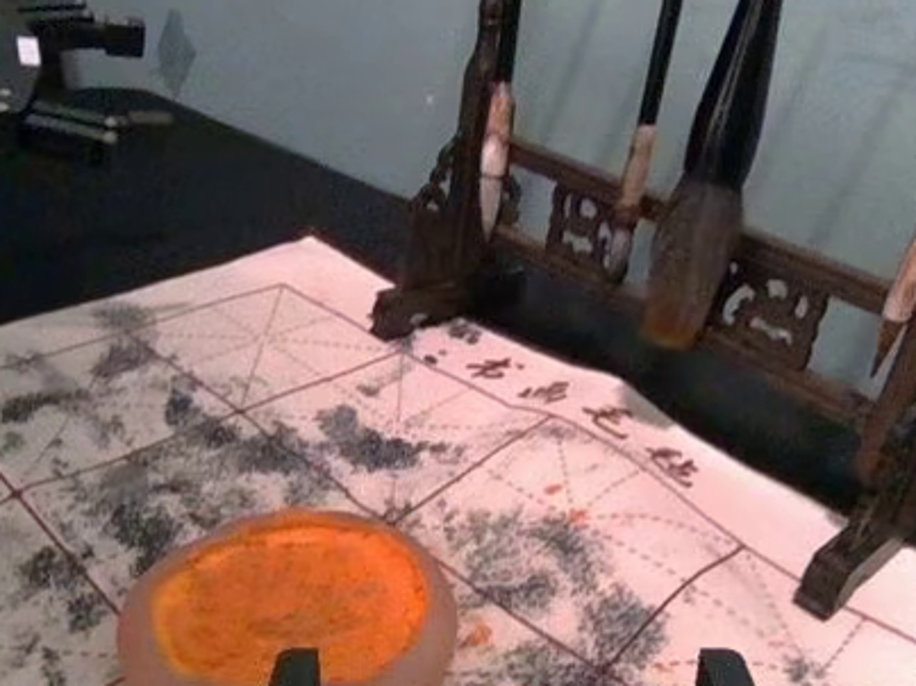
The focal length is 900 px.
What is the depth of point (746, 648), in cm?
29.1
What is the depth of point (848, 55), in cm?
42.6
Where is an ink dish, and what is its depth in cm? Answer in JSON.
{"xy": [296, 618], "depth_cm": 28.0}
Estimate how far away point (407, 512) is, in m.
0.349
